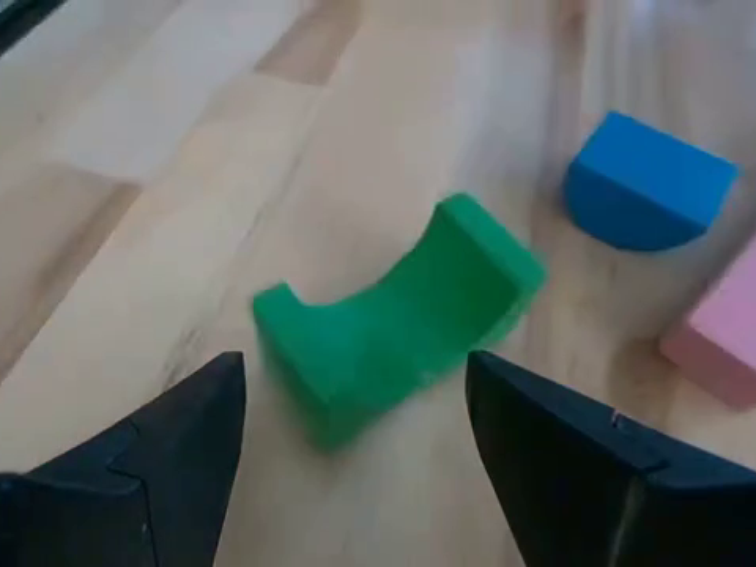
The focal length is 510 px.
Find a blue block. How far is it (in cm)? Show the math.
Pixel: (644, 186)
Edges: (619, 247), (669, 135)
Apparent span = sqrt((669 - 619)^2 + (247 - 135)^2) = 123 px
Actual span ≈ 3.6 cm
Distance = focal length * actual span / apparent span = 510 * 3.6 / 123 = 14.9 cm
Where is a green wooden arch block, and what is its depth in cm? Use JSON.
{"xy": [369, 347], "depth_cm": 12.0}
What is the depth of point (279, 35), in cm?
21.8
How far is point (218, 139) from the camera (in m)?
0.181
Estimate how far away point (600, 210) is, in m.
0.149
